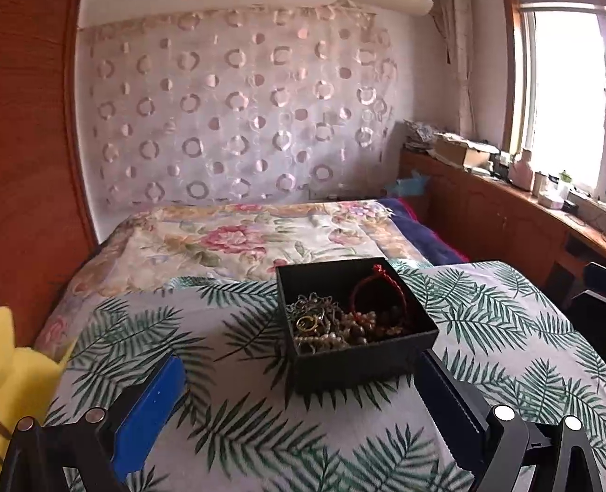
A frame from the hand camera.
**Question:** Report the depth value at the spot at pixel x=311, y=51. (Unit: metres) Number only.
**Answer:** 1.68

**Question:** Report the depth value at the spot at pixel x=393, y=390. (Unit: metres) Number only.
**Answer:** 0.22

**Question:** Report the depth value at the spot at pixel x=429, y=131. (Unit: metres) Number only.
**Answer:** 1.89

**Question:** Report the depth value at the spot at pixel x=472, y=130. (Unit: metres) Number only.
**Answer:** 1.76

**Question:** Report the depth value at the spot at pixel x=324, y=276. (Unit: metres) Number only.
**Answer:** 0.31

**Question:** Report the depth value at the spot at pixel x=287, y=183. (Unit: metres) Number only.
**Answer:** 2.10

